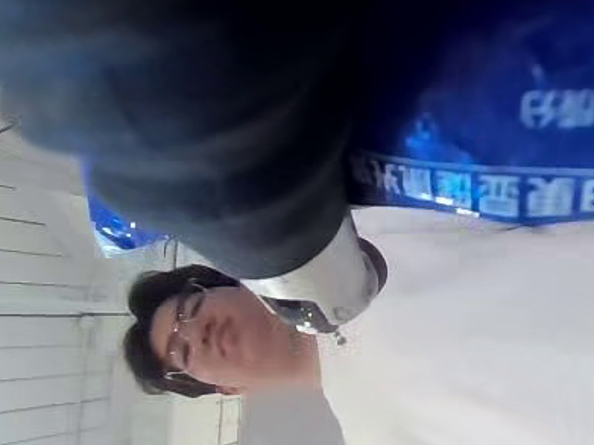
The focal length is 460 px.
### Which object, the point at column 325, row 266 or the point at column 538, row 269, has more distance to the camera?
The point at column 538, row 269

### How do the point at column 488, row 385 and the point at column 266, row 183 compare, which is closer to the camera?
The point at column 266, row 183

### How far from the camera would you say the person near column 558, row 386 is (inches)?
14.1 inches

### Can you measure the person near column 558, row 386 to the point at column 538, row 269 (inches)?
4.0 inches

### Estimate the distance between the camera and the point at column 491, row 368. Give it in inches.
15.8 inches

### Check whether the distance from the camera to the point at column 535, row 433 exceeds 7 inches. Reply YES or NO.
YES

### Could you work out the distance between the point at column 500, row 255 and the point at column 491, row 368 (inches)?
4.2 inches

